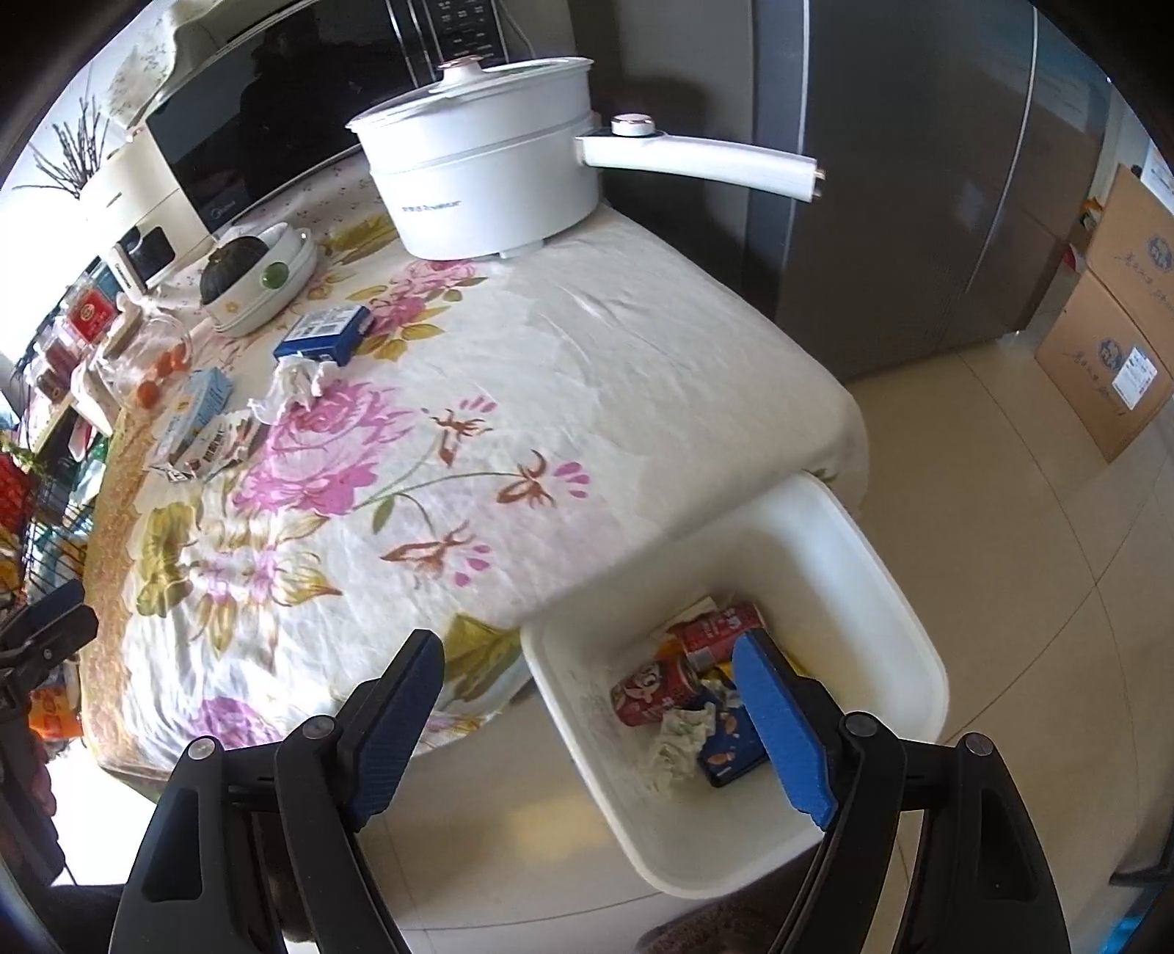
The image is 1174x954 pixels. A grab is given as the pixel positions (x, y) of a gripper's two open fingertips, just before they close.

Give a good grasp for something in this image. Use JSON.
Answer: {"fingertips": [[262, 436], [346, 369]]}

